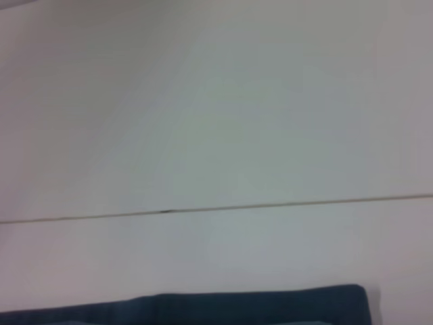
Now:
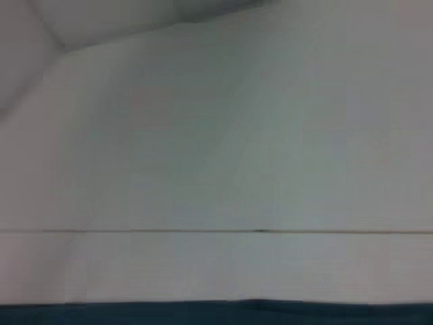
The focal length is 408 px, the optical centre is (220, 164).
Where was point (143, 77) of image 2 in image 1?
[58, 52]
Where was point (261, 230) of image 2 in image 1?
[191, 208]
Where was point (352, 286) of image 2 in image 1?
[287, 260]
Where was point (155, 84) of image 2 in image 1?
[71, 58]
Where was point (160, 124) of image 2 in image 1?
[77, 101]
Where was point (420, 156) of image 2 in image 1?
[350, 123]
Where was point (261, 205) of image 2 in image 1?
[190, 182]
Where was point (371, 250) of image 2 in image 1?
[304, 220]
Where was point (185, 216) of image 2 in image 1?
[106, 199]
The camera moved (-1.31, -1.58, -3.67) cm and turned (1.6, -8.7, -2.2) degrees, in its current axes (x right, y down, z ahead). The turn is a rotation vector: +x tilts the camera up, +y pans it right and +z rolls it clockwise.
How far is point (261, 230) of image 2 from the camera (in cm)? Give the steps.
In image 1: (191, 208)
Lens distortion: small
Corrected for the turn = (191, 208) rotated by (-1.6, 8.7, 2.2) degrees = (251, 220)
Disparity in x = 251 − 261 = -10 px
Pixels from centre = 251 − 220 = 31 px
Depth = (focal length × move right − pixels from centre × move ahead) ÷ disparity = (408 × (-1.31) − 31 × (-3.67)) ÷ (-10) = (-534.48 − (-113.77)) ÷ (-10) = -420.71 ÷ (-10) = 42.1 cm
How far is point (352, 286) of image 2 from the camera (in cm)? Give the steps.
In image 1: (287, 260)
Lens distortion: small
Corrected for the turn = (287, 260) rotated by (-1.6, 8.7, 2.2) degrees = (349, 280)
Disparity in y = 280 − 286 = -6 px, too small to triangulate
Estimated depth ≈ 35.1 cm
